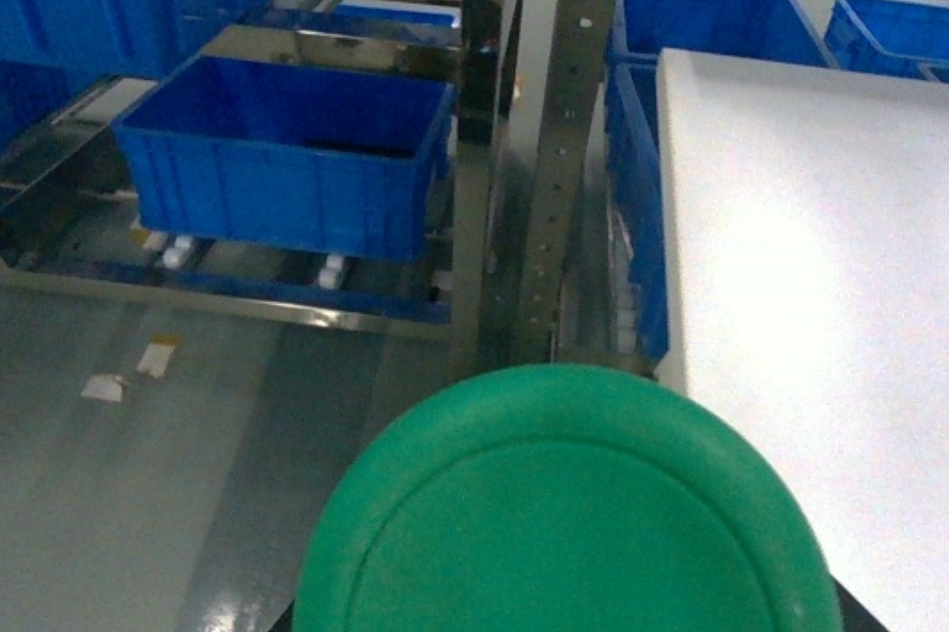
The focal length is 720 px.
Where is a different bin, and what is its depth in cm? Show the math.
Pixel: (339, 174)
Edge pixels: (117, 135), (432, 173)
Apparent size = √((432 - 117)² + (173 - 135)²) = 317 px
Real size ≈ 43.6 cm
Depth = focal length · real size / apparent size = 720 · 43.6 / 317 = 99.0 cm
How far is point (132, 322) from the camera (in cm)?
129.7
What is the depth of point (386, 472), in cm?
6.5
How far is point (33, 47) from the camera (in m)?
0.51
